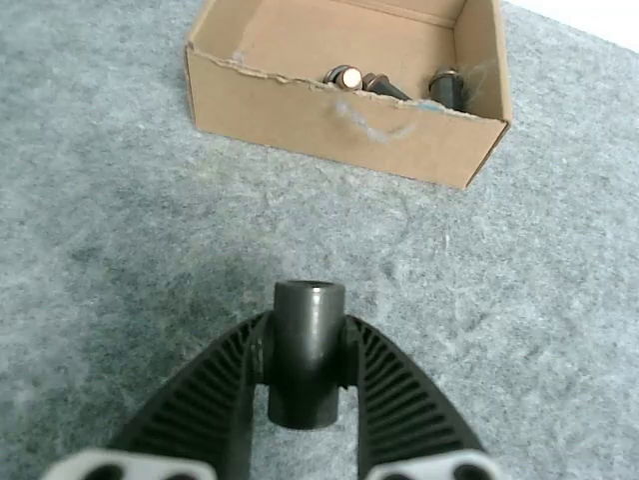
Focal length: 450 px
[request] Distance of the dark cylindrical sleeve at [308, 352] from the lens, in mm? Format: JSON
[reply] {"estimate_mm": 117}
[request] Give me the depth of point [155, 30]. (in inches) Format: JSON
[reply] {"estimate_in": 10.8}
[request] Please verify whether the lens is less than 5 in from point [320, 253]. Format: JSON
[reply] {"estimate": false}
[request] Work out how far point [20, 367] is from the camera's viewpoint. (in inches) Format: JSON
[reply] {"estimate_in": 6.4}
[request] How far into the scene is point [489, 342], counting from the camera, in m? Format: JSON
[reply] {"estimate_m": 0.199}
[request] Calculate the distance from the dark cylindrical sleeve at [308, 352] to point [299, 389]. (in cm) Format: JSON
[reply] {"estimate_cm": 1.0}
